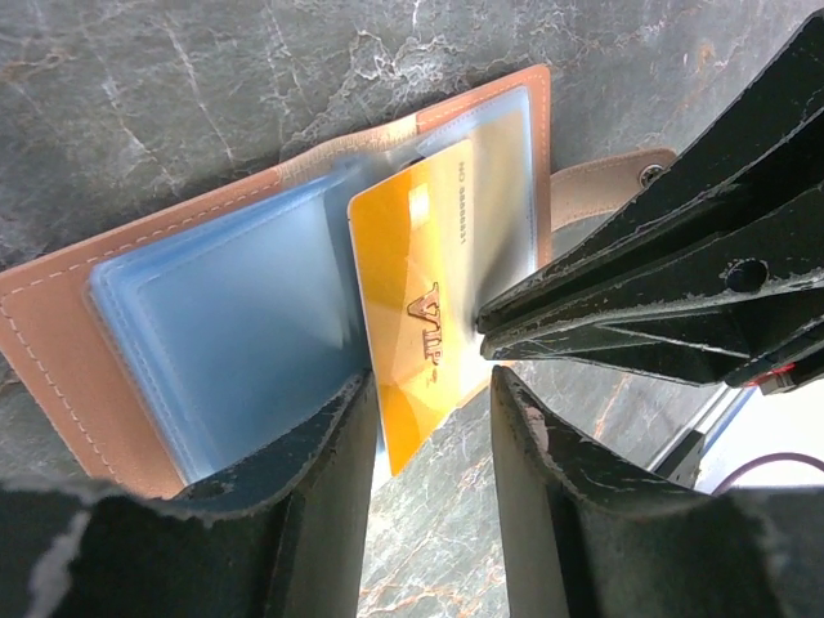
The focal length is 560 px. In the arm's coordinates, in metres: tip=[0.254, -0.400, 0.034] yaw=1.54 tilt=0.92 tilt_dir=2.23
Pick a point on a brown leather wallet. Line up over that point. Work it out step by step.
Brown leather wallet: at (45, 328)
Spot straight below the gripper: (405, 368)
Offset right in the image ≈ -0.078 m
Offset up in the image ≈ 0.032 m
Image right, in the arm's axes = (cos(yaw), sin(yaw)) = (cos(1.54), sin(1.54)) = (0.031, 1.000)
Image up, in the arm's axes = (-sin(yaw), cos(yaw)) = (-1.000, 0.031)
Move = offset right * image right + offset up * image up = -0.078 * (0.031, 1.000) + 0.032 * (-1.000, 0.031) = (-0.034, -0.077) m
Goal = tip + move = (0.254, -0.400) + (-0.034, -0.077) = (0.220, -0.477) m
Distance to move = sqrt((-0.034)^2 + (-0.077)^2) = 0.084 m
Lined up already (within 0.02 m)? 0.084 >= 0.02, so no
